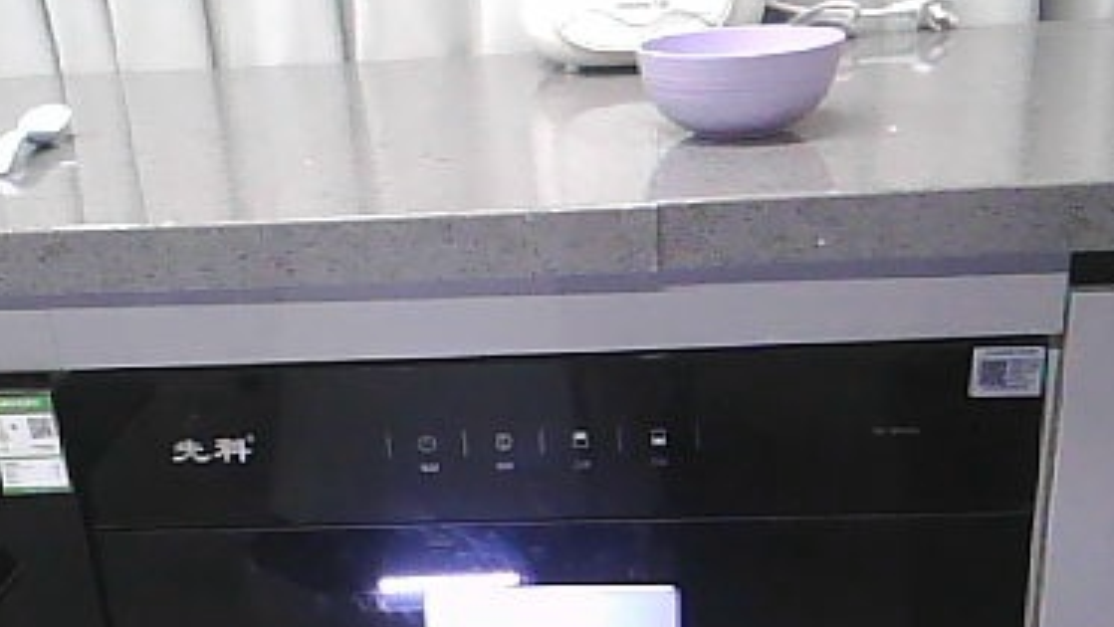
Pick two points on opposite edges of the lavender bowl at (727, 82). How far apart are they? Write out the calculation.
Physical span ~ 11.6 cm
Edges: (643, 82), (828, 82)
Apparent span = 828 - 643 = 185 px
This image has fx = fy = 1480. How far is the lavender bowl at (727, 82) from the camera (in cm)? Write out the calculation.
Distance = focal length * physical span / apparent span = 1480 * 11.6 / 185 = 92.8 cm
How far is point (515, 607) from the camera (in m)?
0.949
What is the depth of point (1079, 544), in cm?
88.9
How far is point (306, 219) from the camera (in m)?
0.843
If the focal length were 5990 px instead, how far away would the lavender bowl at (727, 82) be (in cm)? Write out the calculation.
Distance = focal length * physical span / apparent span = 5990 * 11.6 / 185 = 375.6 cm
